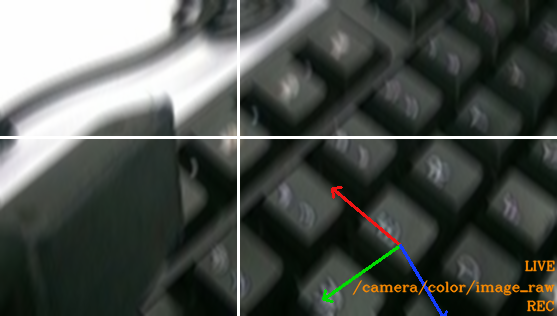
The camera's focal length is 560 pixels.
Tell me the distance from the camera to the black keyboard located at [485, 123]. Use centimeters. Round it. That's 13 centimeters.
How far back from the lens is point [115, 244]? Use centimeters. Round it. It's about 8 centimeters away.
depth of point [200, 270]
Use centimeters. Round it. I'd say 12 centimeters.
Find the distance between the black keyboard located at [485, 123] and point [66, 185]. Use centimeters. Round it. Looks like 10 centimeters.
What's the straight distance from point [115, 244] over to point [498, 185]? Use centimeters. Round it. Approximately 9 centimeters.
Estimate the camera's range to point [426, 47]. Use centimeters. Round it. It's about 14 centimeters away.
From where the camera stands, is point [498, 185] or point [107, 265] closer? It's point [107, 265].
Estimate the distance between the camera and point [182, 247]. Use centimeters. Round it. It's roughly 12 centimeters from the lens.
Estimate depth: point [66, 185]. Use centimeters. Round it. 7 centimeters from the camera.
